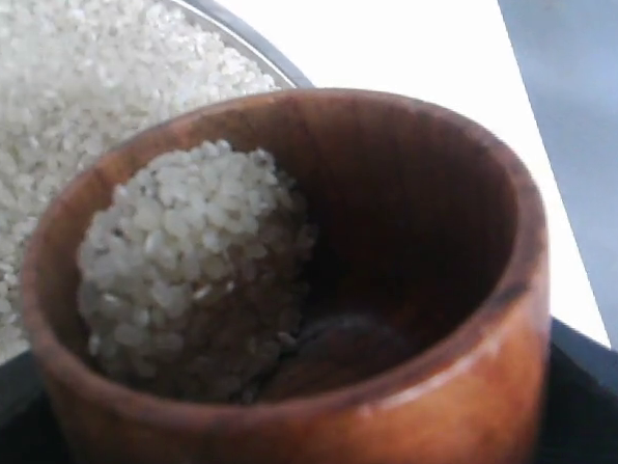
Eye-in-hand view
Check which of the spot at column 157, row 455 and the wooden cup seen at column 428, row 209 is farther from the camera.
a. the wooden cup seen at column 428, row 209
b. the spot at column 157, row 455
a. the wooden cup seen at column 428, row 209
Which is closer to where the photo was taken from, the spot at column 593, row 193 or the spot at column 308, row 194?
a. the spot at column 593, row 193
b. the spot at column 308, row 194
b. the spot at column 308, row 194
What's the camera depth reading for the spot at column 46, row 227?
a. 3.2 in
b. 1.6 in
a. 3.2 in
In the actual world, the spot at column 46, row 227 is how far from the wooden cup seen at column 428, row 209?
a. 2.7 in
b. 1.3 in
a. 2.7 in
what is distance of the spot at column 598, row 251 to the camera
a. 208.7 in
b. 95.6 in
c. 20.1 in
d. 43.8 in
c. 20.1 in
Say whether the spot at column 327, row 237 is located less than 10 in from the camera that shot this.
a. Yes
b. No
a. Yes
What distance separates the spot at column 537, row 31 from the camera?
a. 89.8 in
b. 19.5 in
c. 54.0 in
d. 32.5 in
b. 19.5 in
Distance from the spot at column 308, row 194 to the spot at column 157, row 455?
a. 1.3 in
b. 2.5 in
b. 2.5 in
